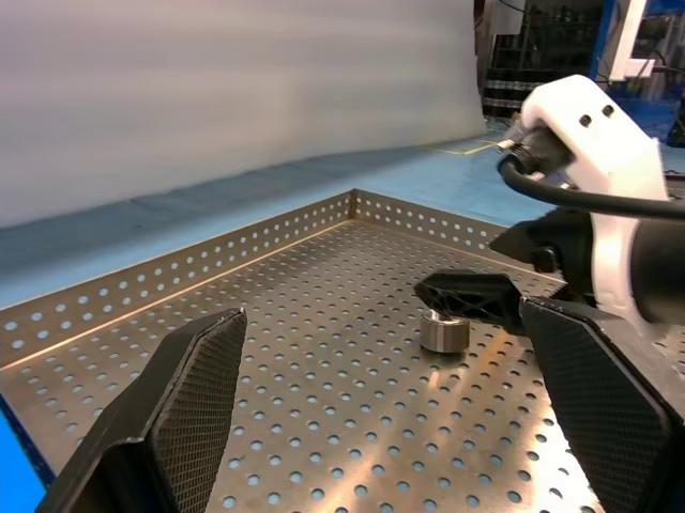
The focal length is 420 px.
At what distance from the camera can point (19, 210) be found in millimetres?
452

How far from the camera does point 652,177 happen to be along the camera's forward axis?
0.552 feet

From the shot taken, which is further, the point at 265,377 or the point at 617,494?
the point at 265,377

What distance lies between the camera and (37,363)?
270mm

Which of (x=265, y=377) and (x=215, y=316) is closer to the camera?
(x=215, y=316)

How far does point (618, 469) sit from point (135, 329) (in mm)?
311

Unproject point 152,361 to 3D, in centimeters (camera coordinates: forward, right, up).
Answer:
(7.4, -3.5, -1.8)

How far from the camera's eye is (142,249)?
433mm

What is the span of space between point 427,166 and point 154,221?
47.6cm

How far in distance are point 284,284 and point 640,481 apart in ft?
1.045

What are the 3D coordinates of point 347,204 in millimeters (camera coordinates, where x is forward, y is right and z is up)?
(499, 0, 66)

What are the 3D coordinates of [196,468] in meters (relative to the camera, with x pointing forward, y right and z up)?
(0.070, -0.026, -0.036)

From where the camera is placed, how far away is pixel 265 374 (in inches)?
10.49

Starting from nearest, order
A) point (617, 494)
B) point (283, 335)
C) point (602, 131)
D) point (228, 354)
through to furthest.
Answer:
point (617, 494) < point (228, 354) < point (602, 131) < point (283, 335)

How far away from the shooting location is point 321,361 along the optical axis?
0.913 ft

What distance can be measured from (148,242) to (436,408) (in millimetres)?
354

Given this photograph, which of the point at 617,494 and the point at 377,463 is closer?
the point at 617,494

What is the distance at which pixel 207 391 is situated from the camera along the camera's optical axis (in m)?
0.077

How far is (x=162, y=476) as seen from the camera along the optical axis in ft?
0.200

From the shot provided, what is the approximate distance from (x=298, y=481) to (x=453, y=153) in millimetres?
772

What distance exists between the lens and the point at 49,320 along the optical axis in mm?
285

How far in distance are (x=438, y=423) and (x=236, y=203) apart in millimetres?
412

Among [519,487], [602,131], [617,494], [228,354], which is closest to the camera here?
[617,494]
